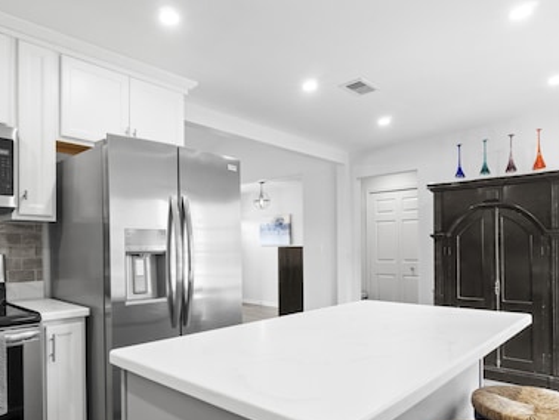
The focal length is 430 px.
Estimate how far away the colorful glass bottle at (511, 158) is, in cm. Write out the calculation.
Edges: (511, 133), (511, 173)
Physical size ≈ 38.5 cm
Apparent size = 173 - 133 = 40 px
Depth = focal length × physical size / apparent size = 430 × 38.5 / 40 = 413.9 cm
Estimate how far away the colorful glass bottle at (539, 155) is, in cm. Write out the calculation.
Edges: (539, 128), (539, 170)
Physical size ≈ 38.9 cm
Apparent size = 170 - 128 = 42 px
Depth = focal length × physical size / apparent size = 430 × 38.9 / 42 = 398.3 cm
